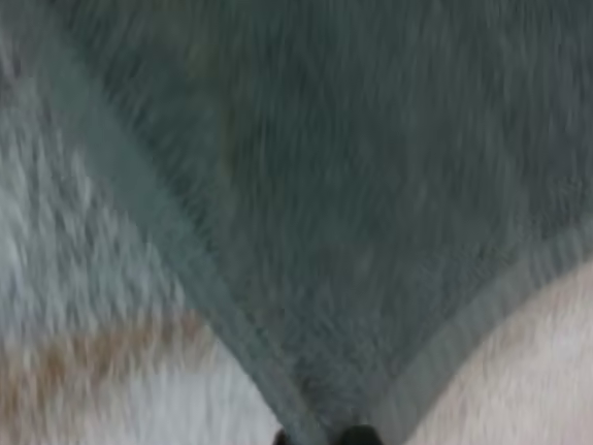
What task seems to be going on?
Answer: Possibly handling or folding a cloth
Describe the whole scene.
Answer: A dark grey-green cloth with a lighter border fills most of the view, its corner pointing down towards the bottom edge. Pale surfaces show on either side, with a brownish band at the lower left. The picture is blurry, and small dark tips, probably the gripper's, show at the bottom.
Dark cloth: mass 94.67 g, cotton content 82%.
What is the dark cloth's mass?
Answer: 94.67 g
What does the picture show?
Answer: A blurry close-up of the corner of a dark grey-green cloth with a lighter border, over pale surfaces.
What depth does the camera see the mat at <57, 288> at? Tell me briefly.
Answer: Roughly 0.113 m.
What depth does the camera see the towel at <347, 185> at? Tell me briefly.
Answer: 0.138 m, roughly.
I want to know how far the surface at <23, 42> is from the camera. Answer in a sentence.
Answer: The depth is 0.098 m.
